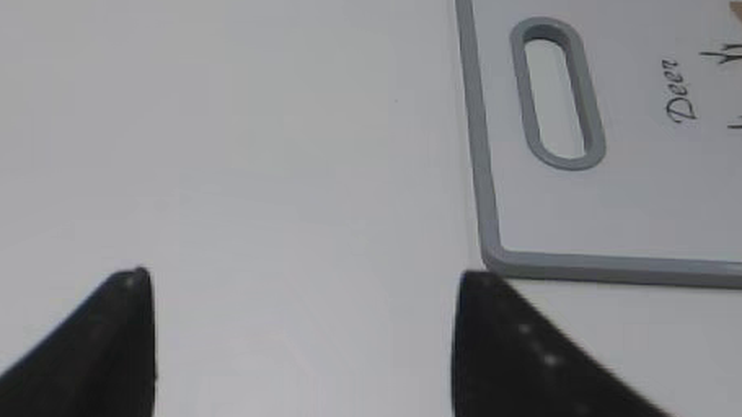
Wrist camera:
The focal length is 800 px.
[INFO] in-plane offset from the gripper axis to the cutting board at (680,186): 190 mm right, 99 mm down
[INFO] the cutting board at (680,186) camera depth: 399 mm
